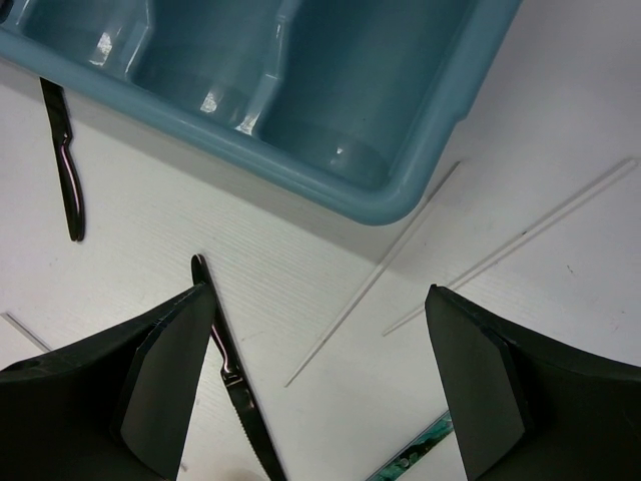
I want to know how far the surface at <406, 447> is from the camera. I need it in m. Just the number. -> 0.306
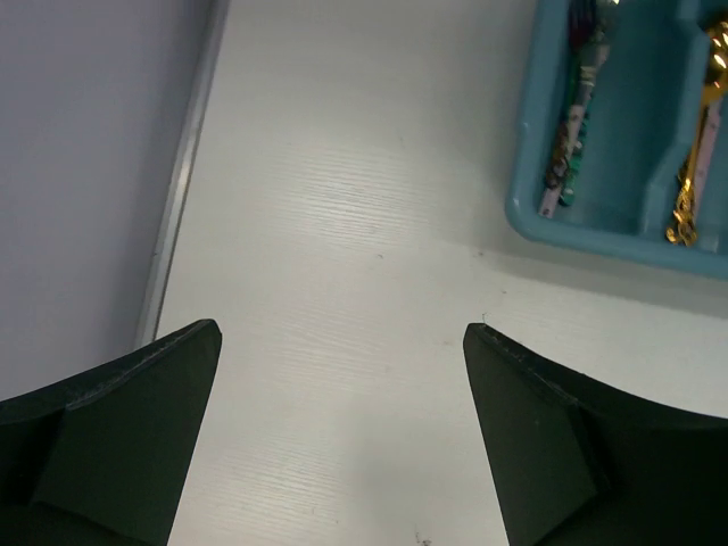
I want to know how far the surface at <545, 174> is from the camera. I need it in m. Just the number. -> 0.415
